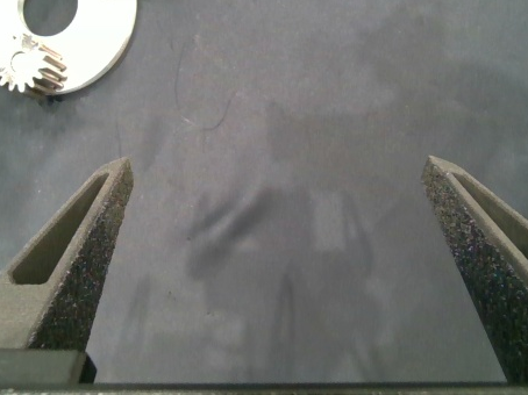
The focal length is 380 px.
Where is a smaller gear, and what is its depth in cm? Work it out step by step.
Pixel: (34, 69)
Opposite edges: (10, 58), (63, 84)
Size in pixels = sqrt((63 - 10)^2 + (84 - 58)^2) = 59 px
True size ≈ 4.4 cm
Depth = focal length * true size / size in pixels = 380 * 4.4 / 59 = 28.3 cm
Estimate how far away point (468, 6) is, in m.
0.267
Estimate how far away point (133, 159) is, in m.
0.291
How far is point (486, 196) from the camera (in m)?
0.103
